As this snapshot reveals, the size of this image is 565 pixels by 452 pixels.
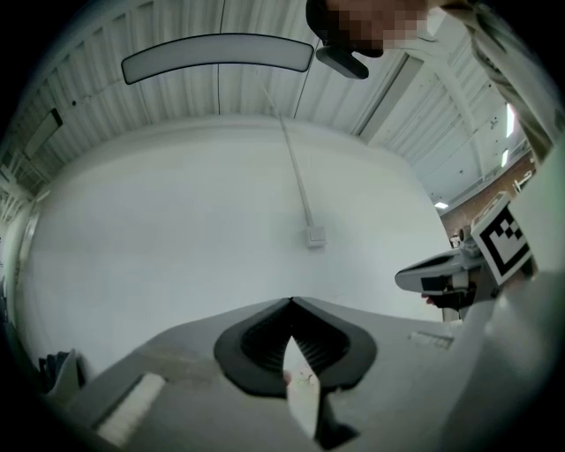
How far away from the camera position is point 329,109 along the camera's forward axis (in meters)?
1.017

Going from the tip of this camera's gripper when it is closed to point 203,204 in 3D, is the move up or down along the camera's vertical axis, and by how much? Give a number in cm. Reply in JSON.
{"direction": "up", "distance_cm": 15.8}

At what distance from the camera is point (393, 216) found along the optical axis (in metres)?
0.802

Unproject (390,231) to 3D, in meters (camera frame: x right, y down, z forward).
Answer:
(0.693, 0.026, 0.731)

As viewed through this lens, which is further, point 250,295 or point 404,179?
point 404,179

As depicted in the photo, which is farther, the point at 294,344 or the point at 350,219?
the point at 350,219

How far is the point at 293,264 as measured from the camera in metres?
0.518

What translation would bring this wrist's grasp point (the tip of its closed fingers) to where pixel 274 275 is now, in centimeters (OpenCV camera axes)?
(-4.5, 12.8, 37.4)

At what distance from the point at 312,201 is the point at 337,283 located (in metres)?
0.413

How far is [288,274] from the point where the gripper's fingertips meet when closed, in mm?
408

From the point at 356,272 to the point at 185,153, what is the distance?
3.791ft

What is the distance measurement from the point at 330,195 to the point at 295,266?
0.454 metres

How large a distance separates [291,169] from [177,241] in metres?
0.684

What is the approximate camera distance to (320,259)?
55.0 cm

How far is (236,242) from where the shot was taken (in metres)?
0.506

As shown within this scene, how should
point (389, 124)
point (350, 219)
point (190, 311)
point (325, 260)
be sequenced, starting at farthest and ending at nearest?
point (389, 124), point (350, 219), point (325, 260), point (190, 311)

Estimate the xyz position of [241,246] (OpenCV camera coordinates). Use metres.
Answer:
(-0.165, 0.074, 0.503)

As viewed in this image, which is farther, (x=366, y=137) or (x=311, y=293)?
(x=366, y=137)

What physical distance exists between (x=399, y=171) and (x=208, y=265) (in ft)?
6.402

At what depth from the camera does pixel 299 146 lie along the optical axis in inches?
34.34

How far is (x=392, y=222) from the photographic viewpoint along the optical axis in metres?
0.776

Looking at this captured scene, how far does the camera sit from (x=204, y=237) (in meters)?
0.483

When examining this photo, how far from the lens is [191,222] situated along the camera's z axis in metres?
0.494

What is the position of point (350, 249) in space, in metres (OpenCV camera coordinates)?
(0.327, 0.106, 0.607)

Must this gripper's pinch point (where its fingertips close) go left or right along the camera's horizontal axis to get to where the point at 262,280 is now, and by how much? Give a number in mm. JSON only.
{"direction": "left", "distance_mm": 86}

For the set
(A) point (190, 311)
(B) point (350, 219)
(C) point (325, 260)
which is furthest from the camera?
(B) point (350, 219)

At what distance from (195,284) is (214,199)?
366mm
